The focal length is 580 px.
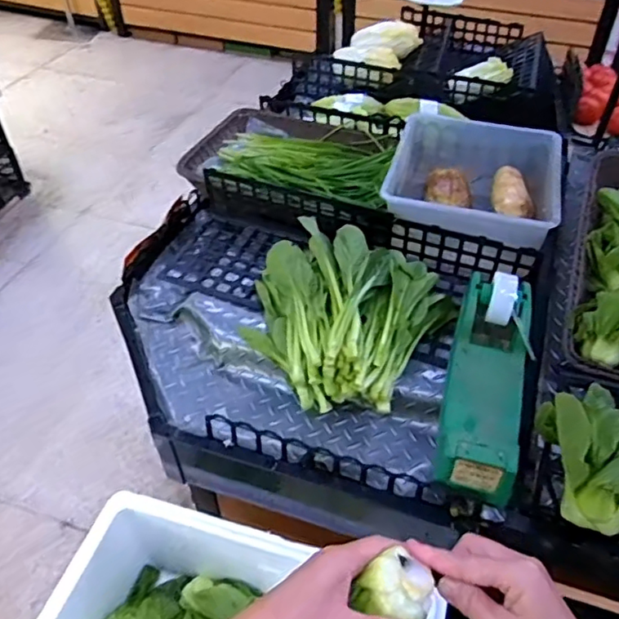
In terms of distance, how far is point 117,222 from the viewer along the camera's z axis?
2.44m

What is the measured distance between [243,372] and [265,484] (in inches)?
6.95

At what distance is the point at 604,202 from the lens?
91.4 centimetres

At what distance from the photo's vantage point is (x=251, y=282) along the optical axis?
1033 mm

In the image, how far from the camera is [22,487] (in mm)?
1725

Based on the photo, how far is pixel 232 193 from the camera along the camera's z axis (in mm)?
1123

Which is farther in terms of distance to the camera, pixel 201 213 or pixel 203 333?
pixel 201 213

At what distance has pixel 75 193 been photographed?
2608mm

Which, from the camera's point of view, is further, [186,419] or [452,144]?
[452,144]

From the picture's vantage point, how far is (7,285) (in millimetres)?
2240

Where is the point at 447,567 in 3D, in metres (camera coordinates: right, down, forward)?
(0.100, 0.184, 0.429)

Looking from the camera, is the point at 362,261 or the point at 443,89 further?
the point at 443,89

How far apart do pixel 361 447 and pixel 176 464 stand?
0.938ft

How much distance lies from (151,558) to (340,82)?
3.769 ft

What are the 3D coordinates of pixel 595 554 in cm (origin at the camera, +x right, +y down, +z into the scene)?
(37.8, 32.1, 77.2)

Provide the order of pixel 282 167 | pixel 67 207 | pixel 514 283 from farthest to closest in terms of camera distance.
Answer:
1. pixel 67 207
2. pixel 282 167
3. pixel 514 283

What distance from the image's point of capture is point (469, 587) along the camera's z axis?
0.42m

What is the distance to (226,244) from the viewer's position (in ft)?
3.69

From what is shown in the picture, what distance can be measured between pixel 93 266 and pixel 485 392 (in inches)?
70.47

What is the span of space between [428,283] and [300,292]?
0.665 ft

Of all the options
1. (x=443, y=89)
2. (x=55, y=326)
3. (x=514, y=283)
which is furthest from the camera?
(x=55, y=326)

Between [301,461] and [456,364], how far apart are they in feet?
0.87

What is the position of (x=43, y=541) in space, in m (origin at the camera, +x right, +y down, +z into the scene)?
(-0.682, 0.595, 1.620)
